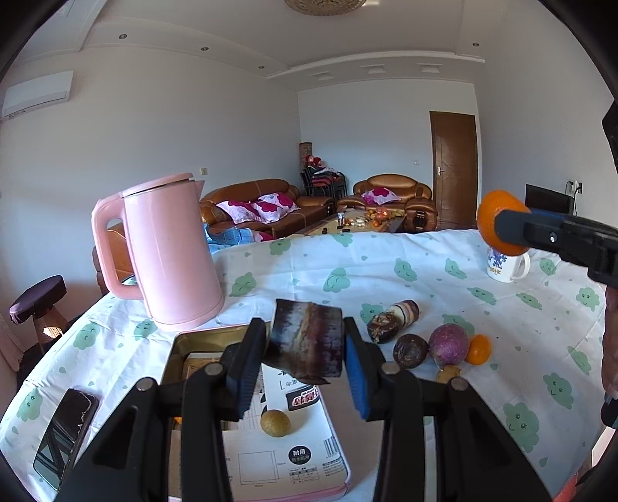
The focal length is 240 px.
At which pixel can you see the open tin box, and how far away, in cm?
(201,340), 25.9 cm

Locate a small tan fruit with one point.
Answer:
[275, 423]

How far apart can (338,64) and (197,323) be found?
417.1 cm

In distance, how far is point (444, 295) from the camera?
0.35m

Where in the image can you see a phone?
(66,429)

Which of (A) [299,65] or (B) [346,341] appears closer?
(B) [346,341]

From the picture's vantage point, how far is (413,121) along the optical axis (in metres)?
3.32

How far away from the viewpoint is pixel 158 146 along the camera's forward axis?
6.554ft

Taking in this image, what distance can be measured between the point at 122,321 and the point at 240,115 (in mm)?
3524

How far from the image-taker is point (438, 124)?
3161mm

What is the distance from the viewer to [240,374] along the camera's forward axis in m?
0.07

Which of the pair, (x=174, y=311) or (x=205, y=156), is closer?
(x=174, y=311)

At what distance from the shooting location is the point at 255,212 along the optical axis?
2567 mm

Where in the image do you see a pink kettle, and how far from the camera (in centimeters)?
(170, 251), 29.7 centimeters

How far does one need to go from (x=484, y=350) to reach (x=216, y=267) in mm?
476

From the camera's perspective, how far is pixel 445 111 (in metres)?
2.98

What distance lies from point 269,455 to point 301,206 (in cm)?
347.7

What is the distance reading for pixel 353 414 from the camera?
7.35 inches

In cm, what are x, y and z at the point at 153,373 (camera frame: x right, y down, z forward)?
(-19.1, 14.0, 23.7)

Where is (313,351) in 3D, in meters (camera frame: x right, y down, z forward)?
(0.005, 0.039, 0.099)
